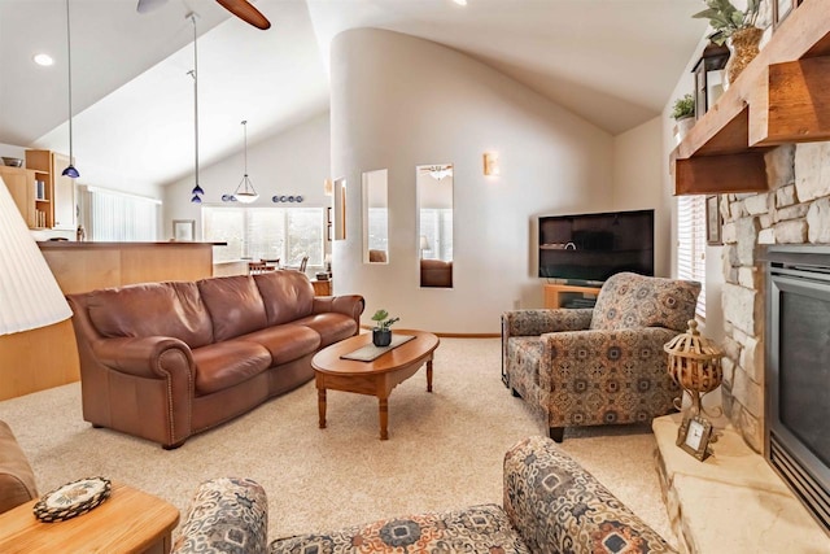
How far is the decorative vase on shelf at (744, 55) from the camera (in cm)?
153.4
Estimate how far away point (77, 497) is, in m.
1.129
